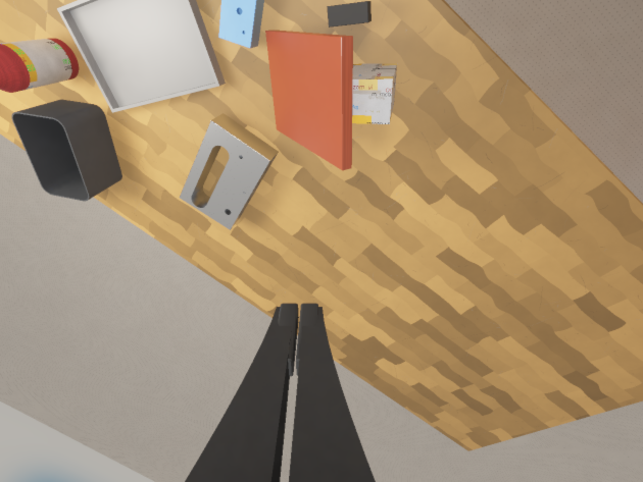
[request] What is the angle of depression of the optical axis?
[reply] 53°.
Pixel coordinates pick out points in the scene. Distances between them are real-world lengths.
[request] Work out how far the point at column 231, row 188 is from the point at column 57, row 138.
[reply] 352 mm.
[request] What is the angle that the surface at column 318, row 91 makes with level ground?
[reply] 48°.
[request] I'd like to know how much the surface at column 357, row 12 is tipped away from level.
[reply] 0°.
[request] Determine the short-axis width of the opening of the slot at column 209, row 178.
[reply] 31 mm.
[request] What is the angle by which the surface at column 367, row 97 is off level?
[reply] 0°.
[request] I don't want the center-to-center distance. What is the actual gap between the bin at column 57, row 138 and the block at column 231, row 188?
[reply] 148 mm.
